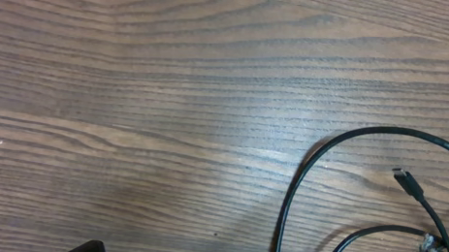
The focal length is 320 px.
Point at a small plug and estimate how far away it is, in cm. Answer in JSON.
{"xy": [408, 183], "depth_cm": 25.8}
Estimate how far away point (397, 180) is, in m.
0.258
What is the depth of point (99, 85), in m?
0.229
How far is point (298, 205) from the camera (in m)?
0.245
